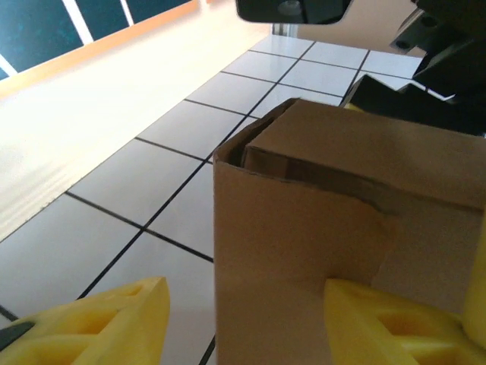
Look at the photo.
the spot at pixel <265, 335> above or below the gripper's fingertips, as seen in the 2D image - below
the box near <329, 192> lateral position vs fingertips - 19 millimeters to the right
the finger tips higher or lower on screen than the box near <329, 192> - lower
